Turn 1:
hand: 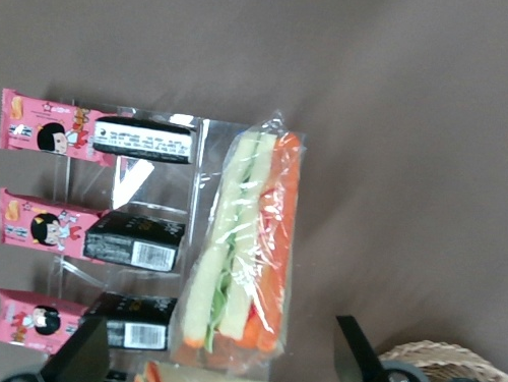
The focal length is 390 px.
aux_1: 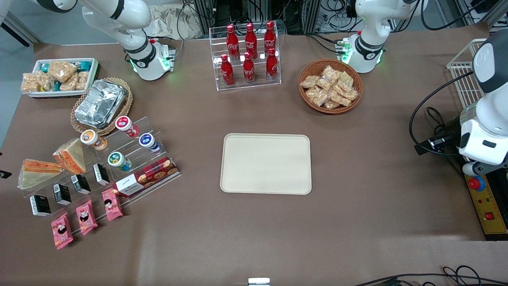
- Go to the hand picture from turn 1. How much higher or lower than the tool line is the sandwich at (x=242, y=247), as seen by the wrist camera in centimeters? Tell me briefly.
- It's 1.1 cm up.
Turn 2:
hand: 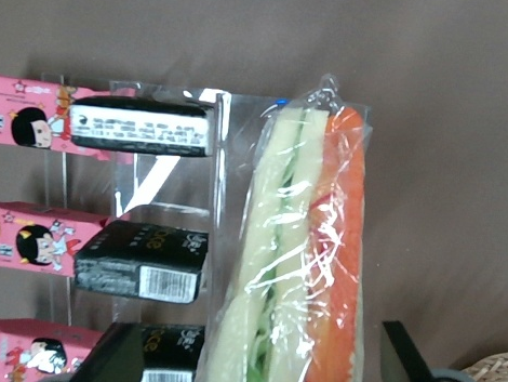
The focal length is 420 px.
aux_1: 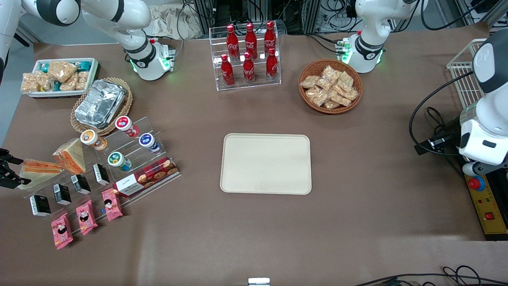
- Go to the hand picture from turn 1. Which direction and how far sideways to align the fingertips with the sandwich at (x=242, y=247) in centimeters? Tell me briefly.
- 0.5 cm right to line up with the sandwich at (x=242, y=247).
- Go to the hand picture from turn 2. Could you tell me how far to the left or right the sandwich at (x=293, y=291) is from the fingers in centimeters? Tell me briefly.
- Something like 1.1 cm right.
